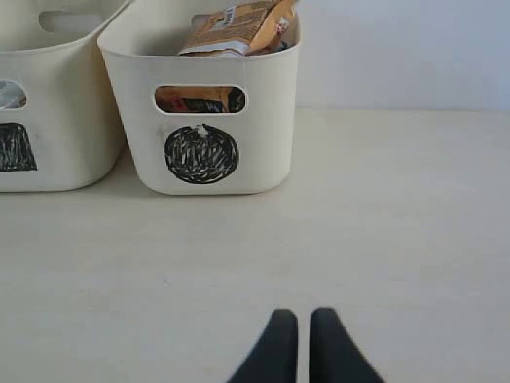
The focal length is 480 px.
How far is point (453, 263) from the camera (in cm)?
41.0
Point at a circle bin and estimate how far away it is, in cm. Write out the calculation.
Position in the image: (268, 117)
Edges: (116, 97), (294, 97)
Size in the image = 294 − 116 = 178 px
True size ≈ 15.6 cm
Depth = focal length × true size / size in the image = 480 × 15.6 / 178 = 42.1 cm
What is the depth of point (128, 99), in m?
0.414
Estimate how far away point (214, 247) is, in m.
0.421
